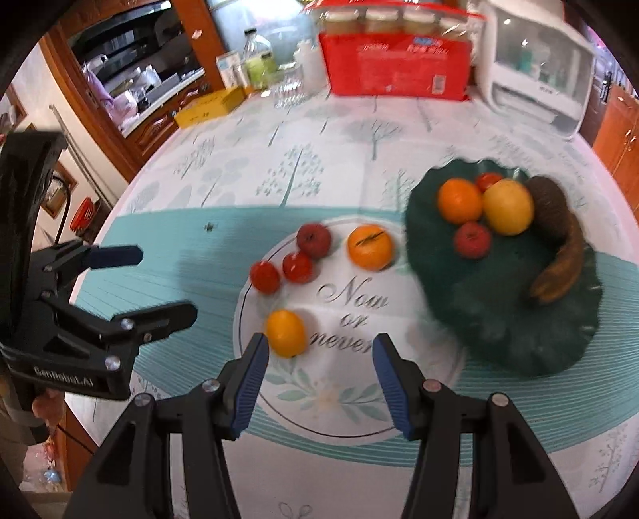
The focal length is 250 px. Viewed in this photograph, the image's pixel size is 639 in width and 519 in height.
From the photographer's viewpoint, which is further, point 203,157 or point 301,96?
point 301,96

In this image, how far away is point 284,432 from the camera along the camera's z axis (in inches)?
6.28

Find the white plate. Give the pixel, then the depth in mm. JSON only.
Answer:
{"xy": [413, 316], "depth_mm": 185}

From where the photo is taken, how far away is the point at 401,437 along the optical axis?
0.143 m

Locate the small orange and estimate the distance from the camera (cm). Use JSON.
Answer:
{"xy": [286, 333], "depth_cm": 16.9}

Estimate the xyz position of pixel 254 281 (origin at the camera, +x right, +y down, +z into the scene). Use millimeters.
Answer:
(-57, 6, 206)

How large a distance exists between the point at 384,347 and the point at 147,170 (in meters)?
0.608

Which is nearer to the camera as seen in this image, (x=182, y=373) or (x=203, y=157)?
(x=182, y=373)

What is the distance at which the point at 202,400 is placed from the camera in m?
0.064

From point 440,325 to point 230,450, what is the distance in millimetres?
204

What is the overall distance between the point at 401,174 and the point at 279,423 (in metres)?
0.285

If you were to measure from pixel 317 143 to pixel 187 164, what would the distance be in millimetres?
254

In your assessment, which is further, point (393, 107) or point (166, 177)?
point (166, 177)

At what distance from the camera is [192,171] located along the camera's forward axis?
1.177ft

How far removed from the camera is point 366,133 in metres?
0.313

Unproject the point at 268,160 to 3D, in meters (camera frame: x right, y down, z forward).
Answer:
(-0.075, -0.166, 0.321)

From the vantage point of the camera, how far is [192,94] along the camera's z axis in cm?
120.7

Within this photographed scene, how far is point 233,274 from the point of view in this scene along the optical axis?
9.32 inches

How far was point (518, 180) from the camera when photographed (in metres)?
0.202
